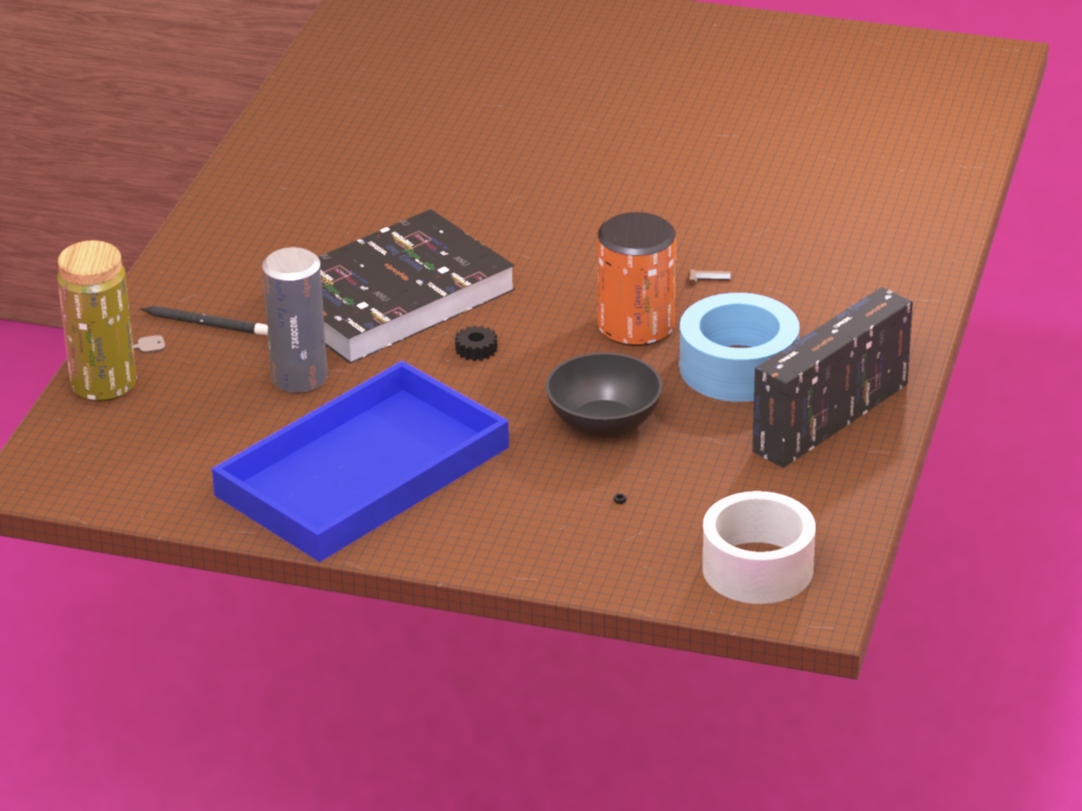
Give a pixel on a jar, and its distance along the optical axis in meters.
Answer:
[96, 321], 2.892 meters

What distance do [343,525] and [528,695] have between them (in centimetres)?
86.7

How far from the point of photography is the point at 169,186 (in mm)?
4009

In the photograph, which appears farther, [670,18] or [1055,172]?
[1055,172]

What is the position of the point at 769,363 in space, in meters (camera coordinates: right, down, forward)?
(0.205, -0.038, 2.819)

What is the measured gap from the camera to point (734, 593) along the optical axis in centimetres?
269.1

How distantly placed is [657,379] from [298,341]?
0.335m

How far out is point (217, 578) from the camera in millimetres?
3756

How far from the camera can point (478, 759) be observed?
3.485 metres

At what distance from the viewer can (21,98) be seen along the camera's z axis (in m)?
3.995

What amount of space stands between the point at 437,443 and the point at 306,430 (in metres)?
0.121

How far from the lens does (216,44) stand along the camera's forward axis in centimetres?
386.6

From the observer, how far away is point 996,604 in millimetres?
3694

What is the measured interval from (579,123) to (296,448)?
64.8cm

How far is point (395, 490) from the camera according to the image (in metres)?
2.784

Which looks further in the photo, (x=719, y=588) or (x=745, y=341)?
(x=745, y=341)

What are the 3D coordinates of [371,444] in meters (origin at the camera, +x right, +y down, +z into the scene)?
(-0.156, 0.036, 2.883)
